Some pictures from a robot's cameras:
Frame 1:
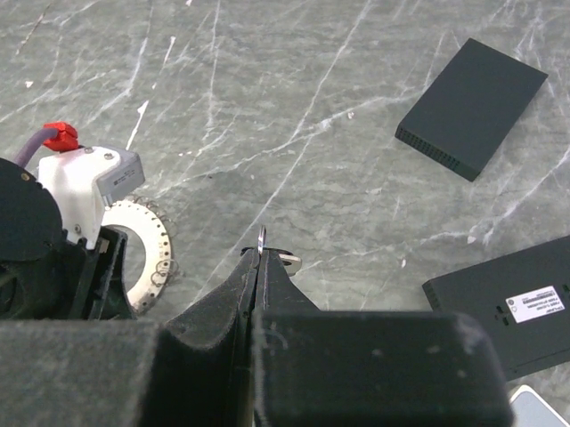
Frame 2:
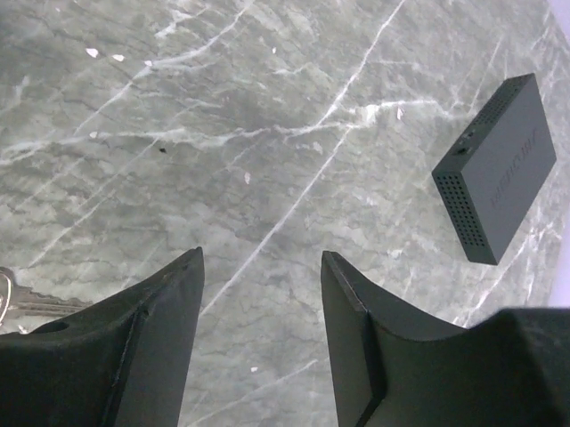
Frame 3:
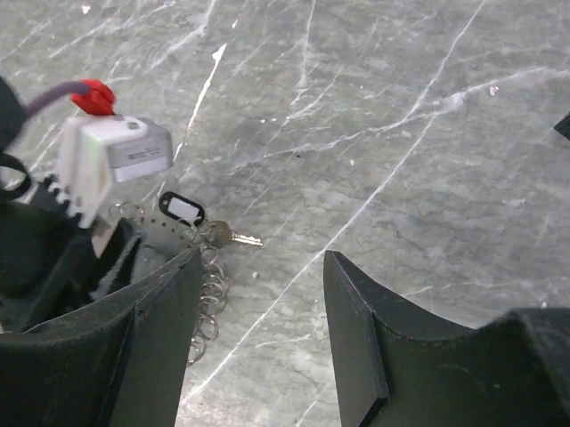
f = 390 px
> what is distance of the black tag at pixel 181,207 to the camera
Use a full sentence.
The range from the camera to the black tag at pixel 181,207 is 36 centimeters.
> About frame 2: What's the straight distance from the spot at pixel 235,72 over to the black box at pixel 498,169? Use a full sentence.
The black box at pixel 498,169 lies at a distance from the spot at pixel 235,72 of about 24 centimeters.
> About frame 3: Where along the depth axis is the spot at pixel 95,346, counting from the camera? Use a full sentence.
The range from the camera to the spot at pixel 95,346 is 6 centimeters.
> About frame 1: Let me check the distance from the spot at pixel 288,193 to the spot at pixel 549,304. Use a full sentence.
As the crow flies, the spot at pixel 288,193 to the spot at pixel 549,304 is 27 centimeters.
